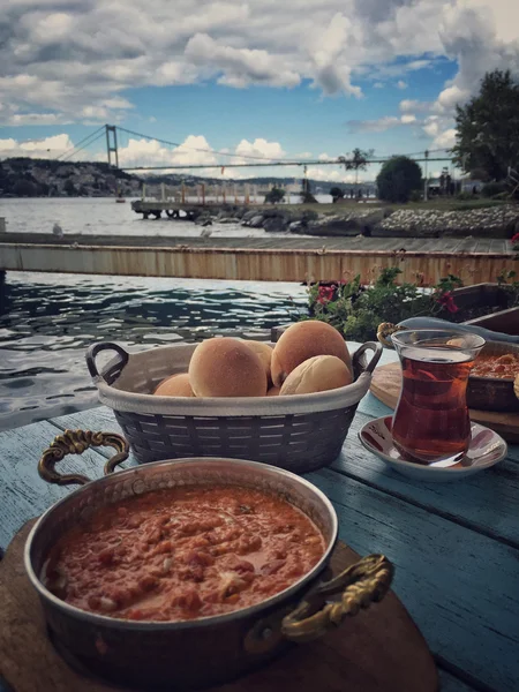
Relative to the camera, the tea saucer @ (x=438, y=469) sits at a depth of 71.2 centimetres.
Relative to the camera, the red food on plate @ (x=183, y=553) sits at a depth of 56.7 centimetres.
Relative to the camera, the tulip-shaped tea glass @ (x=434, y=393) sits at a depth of 72.2 centimetres.
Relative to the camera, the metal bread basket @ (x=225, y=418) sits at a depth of 71.8 centimetres.
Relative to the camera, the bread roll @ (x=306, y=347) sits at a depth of 79.1 centimetres.
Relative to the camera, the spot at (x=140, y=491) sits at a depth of 62.9 centimetres.
